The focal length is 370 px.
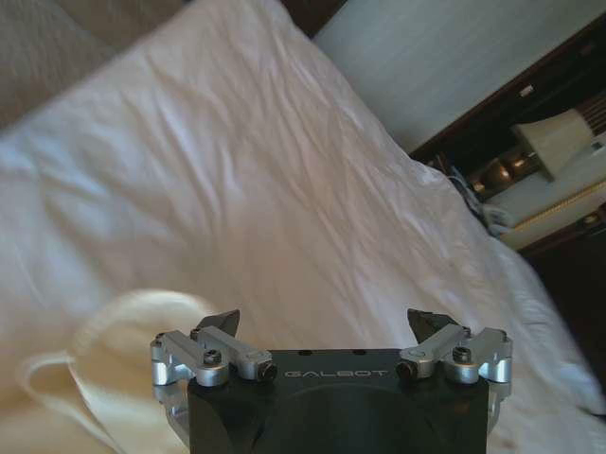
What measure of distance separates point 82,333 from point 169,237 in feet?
0.51

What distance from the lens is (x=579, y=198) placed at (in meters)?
2.22

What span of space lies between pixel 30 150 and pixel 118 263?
0.15 metres

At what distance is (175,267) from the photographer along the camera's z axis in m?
0.42

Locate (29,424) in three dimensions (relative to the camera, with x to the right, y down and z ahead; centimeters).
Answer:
(-17.6, 12.4, 23.8)

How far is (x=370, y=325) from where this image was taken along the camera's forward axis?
68.5 centimetres

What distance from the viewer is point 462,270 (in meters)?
1.24

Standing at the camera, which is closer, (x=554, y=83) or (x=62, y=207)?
(x=62, y=207)

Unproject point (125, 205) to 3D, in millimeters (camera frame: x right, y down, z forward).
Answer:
(-199, -29, 413)

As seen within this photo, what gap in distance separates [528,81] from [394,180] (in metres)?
2.78

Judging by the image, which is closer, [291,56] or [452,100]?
[291,56]

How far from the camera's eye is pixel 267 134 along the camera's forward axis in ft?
2.47

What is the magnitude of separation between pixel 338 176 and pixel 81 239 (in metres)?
0.64

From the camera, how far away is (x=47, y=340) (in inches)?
11.47

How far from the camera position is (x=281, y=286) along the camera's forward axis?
0.55m

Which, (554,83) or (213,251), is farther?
(554,83)

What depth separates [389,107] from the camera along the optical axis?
356.2cm

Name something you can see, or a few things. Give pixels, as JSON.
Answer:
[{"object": "clothes", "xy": [115, 351]}]
